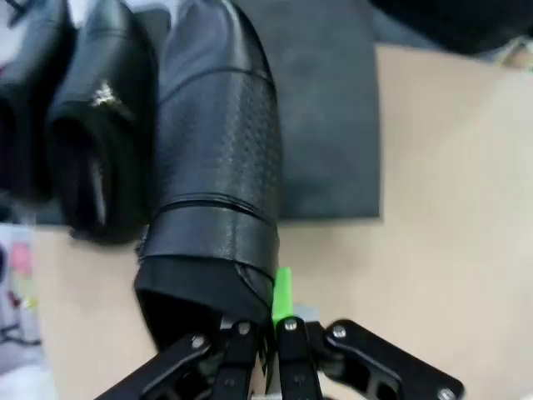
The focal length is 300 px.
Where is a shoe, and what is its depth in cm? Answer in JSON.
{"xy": [208, 260], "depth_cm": 11.4}
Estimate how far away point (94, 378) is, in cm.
35.9
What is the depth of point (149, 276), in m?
0.114
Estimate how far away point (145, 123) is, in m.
0.258
